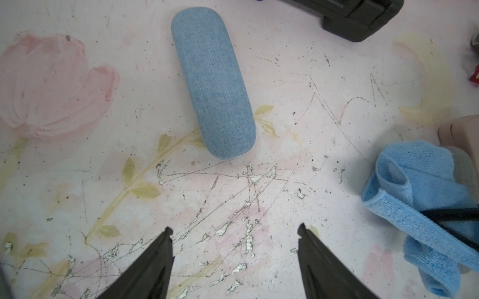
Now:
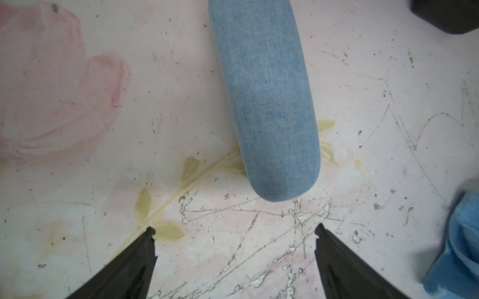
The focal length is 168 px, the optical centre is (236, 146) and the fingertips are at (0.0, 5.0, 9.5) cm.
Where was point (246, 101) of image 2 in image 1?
[197, 87]
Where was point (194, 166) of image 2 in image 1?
[167, 141]
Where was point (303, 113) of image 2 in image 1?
[237, 94]
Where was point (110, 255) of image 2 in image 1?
[102, 210]
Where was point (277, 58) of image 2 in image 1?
[215, 59]
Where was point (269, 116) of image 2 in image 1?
[213, 96]
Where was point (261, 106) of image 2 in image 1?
[206, 89]
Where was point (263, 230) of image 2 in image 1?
[223, 189]
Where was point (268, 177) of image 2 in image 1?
[215, 138]
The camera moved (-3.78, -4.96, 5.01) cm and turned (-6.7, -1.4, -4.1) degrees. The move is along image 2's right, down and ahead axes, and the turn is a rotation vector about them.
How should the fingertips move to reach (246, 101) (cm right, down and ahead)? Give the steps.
Same point in image 1: (197, 87)
Lens distortion: small
Corrected for the turn = (197, 87) rotated by (6.7, 1.4, 4.1) degrees = (205, 62)
Disparity in x = 205 - 246 = -41 px
Pixels from centre = 205 - 236 = -31 px
Depth = (focal length * move right - pixels from centre * move ahead) / disparity = (168 * (-3.78) - (-31) * 5.01) / (-41) = (-635.04 - (-155.31)) / (-41) = -479.73 / (-41) = 11.7 cm
Right of the camera ~ 0.7 cm
Down from the camera ~ -2.9 cm
From the fingertips = (right, down, depth) - fingertips = (0.7, -2.9, 11.7) - (0.0, 5.0, 9.5) = (0.7, -7.9, 2.2) cm
Would the fingertips close on that exact spot? no
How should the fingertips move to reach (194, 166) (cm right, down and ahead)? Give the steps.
Same point in image 1: (167, 141)
Lens distortion: small
Corrected for the turn = (167, 141) rotated by (6.7, 1.4, 4.1) degrees = (172, 117)
Disparity in y = 117 - 166 = -49 px
Pixels from centre = 117 - 146 = -29 px
Depth = (focal length * move down - pixels from centre * move ahead) / disparity = (168 * (-4.96) - (-29) * 5.01) / (-49) = (-833.28 - (-145.29)) / (-49) = -687.99 / (-49) = 14.0 cm
Right of the camera = (x - centre x) * depth / focal length = (194 - 236) * 14.0 / 168 = -3.5 cm
Down from the camera = (y - centre y) * depth / focal length = (166 - 146) * 14.0 / 168 = 1.7 cm
From the fingertips = (right, down, depth) - fingertips = (-3.5, 1.7, 14.0) - (0.0, 5.0, 9.5) = (-3.5, -3.3, 4.5) cm
Would the fingertips close on that exact spot? no
